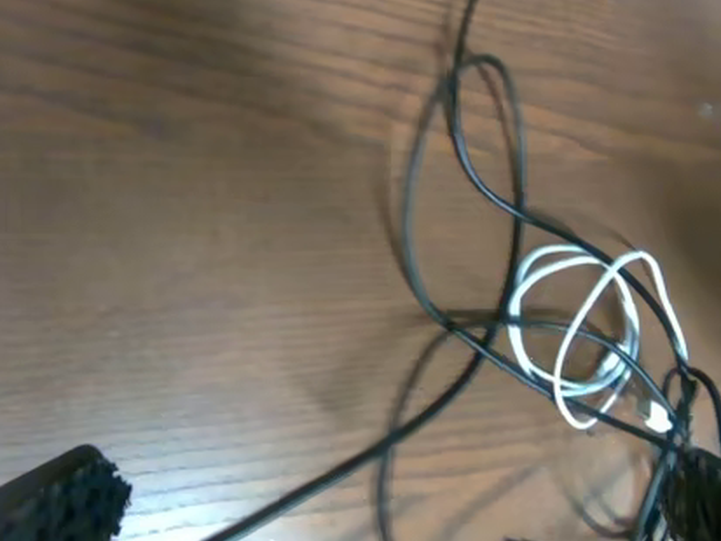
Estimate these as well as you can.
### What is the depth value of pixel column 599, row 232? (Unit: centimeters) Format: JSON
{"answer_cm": 35.4}

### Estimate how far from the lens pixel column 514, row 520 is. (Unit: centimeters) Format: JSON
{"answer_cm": 31.0}

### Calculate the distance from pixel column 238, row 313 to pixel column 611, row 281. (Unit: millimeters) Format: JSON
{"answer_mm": 238}

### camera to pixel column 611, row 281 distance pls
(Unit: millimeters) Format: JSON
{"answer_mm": 356}

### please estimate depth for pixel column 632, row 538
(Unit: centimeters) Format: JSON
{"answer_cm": 34.5}

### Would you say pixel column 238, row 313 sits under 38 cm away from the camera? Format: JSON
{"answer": true}

